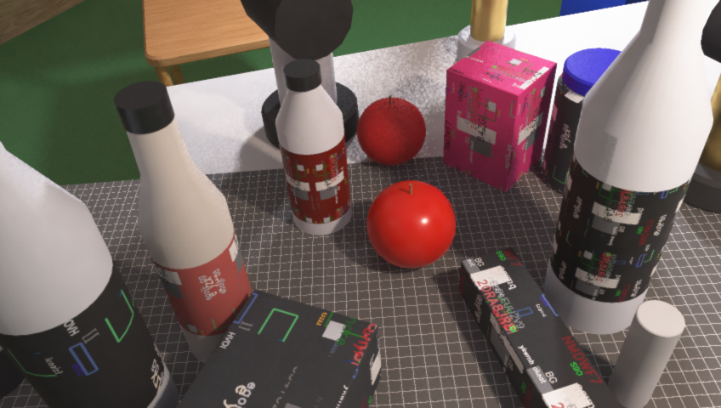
Question: For my depth test, please say which of the bottle @ (x=313, y=151) and the cylinder @ (x=645, y=352) is the farther object. Tell me briefly.
Answer: the bottle

Question: I'd like the distance from the camera to the surface at (x=208, y=160). Tell me briefly.
Answer: Around 68 centimetres.

Question: Taking depth into account, what's the distance between the bottle @ (x=313, y=151) and the box @ (x=496, y=113)? Tell me briefly.
Answer: Best guess: 18 centimetres.

Question: Depth estimate for the box @ (x=496, y=113), please. Tell me briefly.
Answer: Approximately 56 centimetres.

Question: I'd like to know the distance between the cylinder @ (x=645, y=352) and the surface at (x=317, y=381). Answer in a sentence.
Answer: That's roughly 21 centimetres.

Question: What's the camera depth reading for the surface at (x=677, y=337)? Tell me briefly.
Answer: 38 centimetres from the camera.

